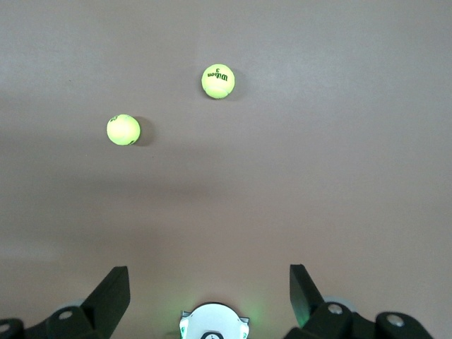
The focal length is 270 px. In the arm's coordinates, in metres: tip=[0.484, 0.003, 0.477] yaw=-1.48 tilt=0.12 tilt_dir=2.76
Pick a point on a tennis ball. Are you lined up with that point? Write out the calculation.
Tennis ball: pixel (217, 80)
Going straight down, the gripper lands at: (232, 149)
Gap right in the picture ≈ -0.028 m
Gap up in the picture ≈ 0.148 m
Picture right, in the arm's axes = (cos(yaw), sin(yaw)) = (cos(-1.48), sin(-1.48)) = (0.091, -0.996)
Picture up, in the arm's axes = (-sin(yaw), cos(yaw)) = (0.996, 0.091)
Move = gap right × picture right + gap up × picture up = -0.028 × (0.091, -0.996) + 0.148 × (0.996, 0.091) = (0.145, 0.041) m
New position = tip + move = (0.484, 0.003) + (0.145, 0.041) = (0.629, 0.044) m
Distance to move = √(0.145² + 0.041²) = 0.151 m
Lined up (within 0.02 m)? 0.151 ≥ 0.02, so no
